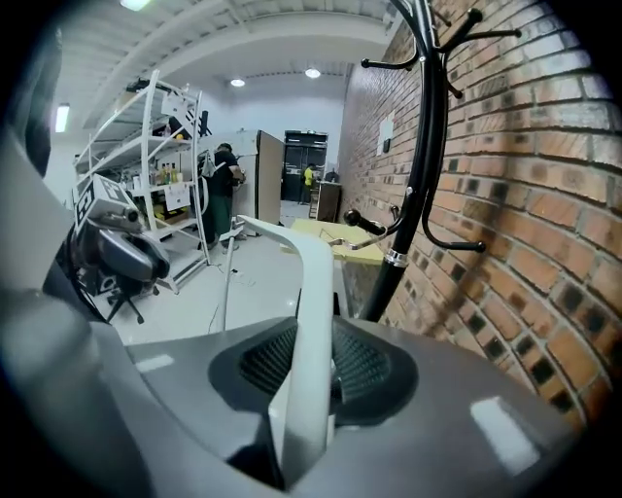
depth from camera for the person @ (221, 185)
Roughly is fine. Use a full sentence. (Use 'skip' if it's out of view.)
The camera's distance to the person @ (221, 185) comes out to 1.7 m.
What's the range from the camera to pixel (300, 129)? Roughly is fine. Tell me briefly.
The camera is separated from pixel (300, 129) by 4.4 m.
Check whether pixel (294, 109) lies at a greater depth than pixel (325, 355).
yes
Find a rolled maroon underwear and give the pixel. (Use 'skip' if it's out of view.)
skip
